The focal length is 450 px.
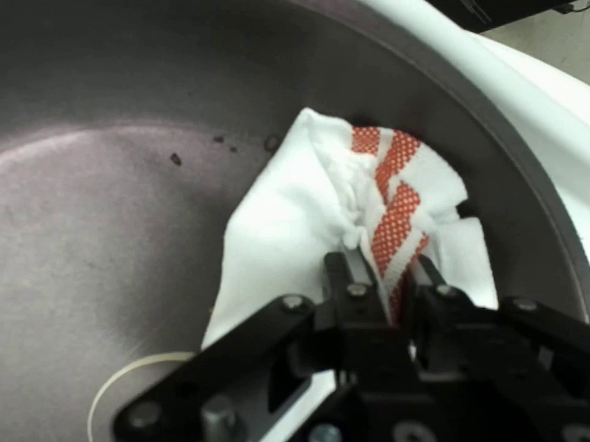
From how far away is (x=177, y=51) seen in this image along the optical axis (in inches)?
5.82

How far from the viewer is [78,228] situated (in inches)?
6.30

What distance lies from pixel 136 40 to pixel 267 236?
0.077m

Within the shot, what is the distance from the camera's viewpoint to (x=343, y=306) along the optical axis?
0.121 m

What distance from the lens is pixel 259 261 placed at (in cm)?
15.9

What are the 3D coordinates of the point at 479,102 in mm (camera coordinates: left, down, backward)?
(-64, -41, -158)

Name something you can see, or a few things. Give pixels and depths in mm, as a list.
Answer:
- pan [38, 277]: 159 mm
- white towel [280, 233]: 159 mm

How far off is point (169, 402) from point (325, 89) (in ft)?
0.378

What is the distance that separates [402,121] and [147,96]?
91 millimetres

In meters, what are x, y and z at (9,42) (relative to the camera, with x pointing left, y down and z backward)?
(0.085, -0.053, -0.134)

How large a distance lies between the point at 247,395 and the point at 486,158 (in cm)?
12.1

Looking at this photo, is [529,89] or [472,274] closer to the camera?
[472,274]

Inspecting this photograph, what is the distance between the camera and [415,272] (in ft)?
0.477

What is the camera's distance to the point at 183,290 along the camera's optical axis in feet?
0.563

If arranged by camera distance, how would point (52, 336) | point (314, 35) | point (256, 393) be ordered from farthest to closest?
point (52, 336) > point (314, 35) > point (256, 393)

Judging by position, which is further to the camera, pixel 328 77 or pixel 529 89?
pixel 529 89

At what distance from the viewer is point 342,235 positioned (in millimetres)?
157

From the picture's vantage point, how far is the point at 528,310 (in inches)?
4.76
